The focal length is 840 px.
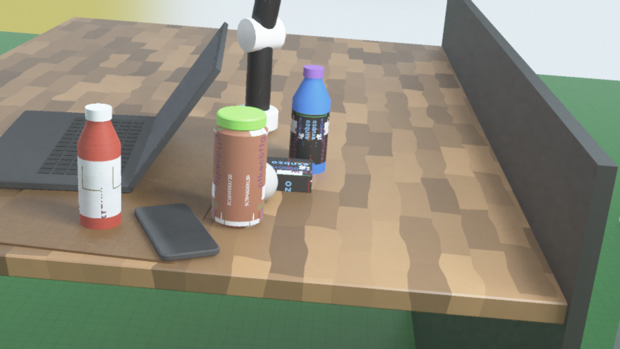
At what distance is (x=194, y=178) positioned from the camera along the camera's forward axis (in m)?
1.190

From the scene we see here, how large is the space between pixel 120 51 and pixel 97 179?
1.001 m

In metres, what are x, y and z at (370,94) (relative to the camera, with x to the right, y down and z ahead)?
(0.124, -0.163, 1.716)

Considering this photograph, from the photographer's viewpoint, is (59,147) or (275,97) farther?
(275,97)

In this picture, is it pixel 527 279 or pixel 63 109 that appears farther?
pixel 63 109

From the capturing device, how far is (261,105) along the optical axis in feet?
4.605

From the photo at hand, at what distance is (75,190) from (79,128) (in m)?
0.241

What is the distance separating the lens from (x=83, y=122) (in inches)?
53.49

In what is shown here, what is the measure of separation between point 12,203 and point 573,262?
2.234ft

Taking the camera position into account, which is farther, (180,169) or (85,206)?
(180,169)

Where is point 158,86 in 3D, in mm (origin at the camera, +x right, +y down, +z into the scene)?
(-299, -172, 1656)

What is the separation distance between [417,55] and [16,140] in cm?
115.2

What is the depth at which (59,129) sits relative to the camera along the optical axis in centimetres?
131.3

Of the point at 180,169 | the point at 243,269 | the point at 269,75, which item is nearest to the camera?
the point at 243,269

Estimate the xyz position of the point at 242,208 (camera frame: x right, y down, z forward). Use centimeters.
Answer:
(-8.3, 4.1, 102.9)

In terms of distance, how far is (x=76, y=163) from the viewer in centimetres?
117.4

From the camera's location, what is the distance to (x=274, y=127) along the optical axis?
1417mm

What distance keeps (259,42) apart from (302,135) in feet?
0.694

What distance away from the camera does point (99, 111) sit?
0.967m

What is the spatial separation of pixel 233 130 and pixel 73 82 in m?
0.751

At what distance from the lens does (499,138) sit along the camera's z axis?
1373mm

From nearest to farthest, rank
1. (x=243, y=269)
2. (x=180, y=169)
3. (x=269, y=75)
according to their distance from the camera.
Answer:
(x=243, y=269), (x=180, y=169), (x=269, y=75)

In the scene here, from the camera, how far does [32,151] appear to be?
121.0 centimetres
